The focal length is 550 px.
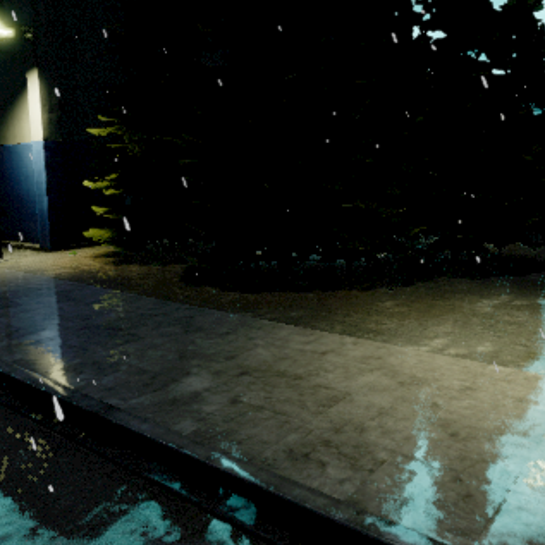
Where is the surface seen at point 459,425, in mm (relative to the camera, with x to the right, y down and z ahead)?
(2560, 2068, 7718)

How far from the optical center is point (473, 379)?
9.29 m

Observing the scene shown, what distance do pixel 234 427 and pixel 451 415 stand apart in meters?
3.08

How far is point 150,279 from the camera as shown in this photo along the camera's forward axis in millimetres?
18958

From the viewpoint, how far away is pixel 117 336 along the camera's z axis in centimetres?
1213

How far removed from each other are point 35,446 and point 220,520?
9.26 ft

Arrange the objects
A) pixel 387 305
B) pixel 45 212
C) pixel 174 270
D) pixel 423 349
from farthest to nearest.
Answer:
pixel 45 212
pixel 174 270
pixel 387 305
pixel 423 349

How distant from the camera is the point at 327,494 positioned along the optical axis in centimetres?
623

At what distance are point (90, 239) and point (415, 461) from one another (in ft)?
79.4

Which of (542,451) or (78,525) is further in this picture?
(542,451)

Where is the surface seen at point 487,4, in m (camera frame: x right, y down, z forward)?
(7.12, -8.90, 17.65)

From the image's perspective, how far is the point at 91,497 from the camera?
6.74 m

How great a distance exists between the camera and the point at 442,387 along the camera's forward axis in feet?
29.5

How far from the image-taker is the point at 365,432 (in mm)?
7591

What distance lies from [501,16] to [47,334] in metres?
17.4

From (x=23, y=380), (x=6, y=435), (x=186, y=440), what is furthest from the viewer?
(x=23, y=380)

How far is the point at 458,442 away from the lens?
23.8ft

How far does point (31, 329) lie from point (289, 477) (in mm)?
8561

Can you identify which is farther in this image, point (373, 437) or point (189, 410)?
point (189, 410)

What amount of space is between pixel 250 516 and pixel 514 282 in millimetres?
13526

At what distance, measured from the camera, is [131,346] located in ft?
37.4

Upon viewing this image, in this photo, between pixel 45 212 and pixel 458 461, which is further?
pixel 45 212

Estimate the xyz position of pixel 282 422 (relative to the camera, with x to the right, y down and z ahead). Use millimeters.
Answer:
(145, 2087, 7943)
